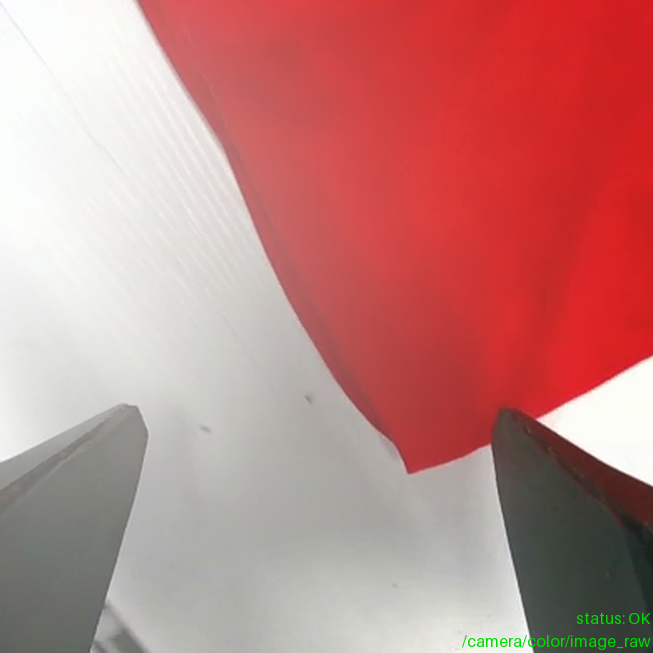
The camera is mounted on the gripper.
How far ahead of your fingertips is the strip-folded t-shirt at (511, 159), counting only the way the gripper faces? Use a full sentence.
The forward distance from the fingertips along the approach axis to the strip-folded t-shirt at (511, 159) is 6.8 centimetres.
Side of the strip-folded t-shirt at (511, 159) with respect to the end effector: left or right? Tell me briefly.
The strip-folded t-shirt at (511, 159) lies to the gripper's right.
